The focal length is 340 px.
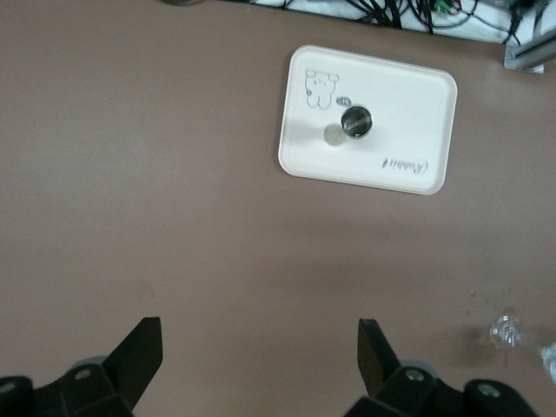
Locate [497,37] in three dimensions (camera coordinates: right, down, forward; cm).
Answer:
(39.9, -32.1, 61.4)

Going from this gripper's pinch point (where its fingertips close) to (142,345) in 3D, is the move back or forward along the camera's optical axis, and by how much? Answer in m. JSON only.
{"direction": "back", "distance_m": 0.033}

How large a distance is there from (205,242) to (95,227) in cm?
18.2

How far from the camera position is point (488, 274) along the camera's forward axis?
0.643 meters

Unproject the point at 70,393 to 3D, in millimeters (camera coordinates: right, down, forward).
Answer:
(-60, 52, 96)

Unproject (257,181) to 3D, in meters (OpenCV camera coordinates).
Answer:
(-0.040, -0.054, 0.581)

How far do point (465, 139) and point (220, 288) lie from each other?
0.523 metres

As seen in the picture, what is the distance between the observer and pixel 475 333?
25.48 inches

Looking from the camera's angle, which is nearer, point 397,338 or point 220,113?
point 220,113

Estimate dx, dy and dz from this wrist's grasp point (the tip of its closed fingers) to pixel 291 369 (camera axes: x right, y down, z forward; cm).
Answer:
(3.0, 22.3, 44.3)

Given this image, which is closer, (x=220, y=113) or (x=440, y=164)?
(x=220, y=113)

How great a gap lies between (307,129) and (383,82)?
163 millimetres

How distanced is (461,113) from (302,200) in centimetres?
33.7

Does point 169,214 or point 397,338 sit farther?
point 397,338

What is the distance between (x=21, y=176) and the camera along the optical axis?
536 millimetres

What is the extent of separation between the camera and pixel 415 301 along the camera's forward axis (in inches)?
24.75

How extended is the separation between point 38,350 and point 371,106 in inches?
27.64

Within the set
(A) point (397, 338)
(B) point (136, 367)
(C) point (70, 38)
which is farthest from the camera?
(A) point (397, 338)

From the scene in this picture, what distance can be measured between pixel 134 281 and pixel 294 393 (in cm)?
34.9

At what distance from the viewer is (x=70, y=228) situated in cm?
55.0

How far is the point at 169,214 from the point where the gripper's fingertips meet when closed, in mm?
444

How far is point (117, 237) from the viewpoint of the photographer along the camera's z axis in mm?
560

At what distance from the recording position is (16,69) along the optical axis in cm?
52.6

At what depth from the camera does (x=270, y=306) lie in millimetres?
597

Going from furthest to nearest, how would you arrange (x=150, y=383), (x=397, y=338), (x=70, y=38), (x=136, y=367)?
(x=397, y=338) > (x=150, y=383) > (x=70, y=38) > (x=136, y=367)

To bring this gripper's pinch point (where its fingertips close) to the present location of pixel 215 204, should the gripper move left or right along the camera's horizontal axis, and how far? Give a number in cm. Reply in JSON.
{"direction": "left", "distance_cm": 10.2}

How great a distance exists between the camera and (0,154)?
0.531m
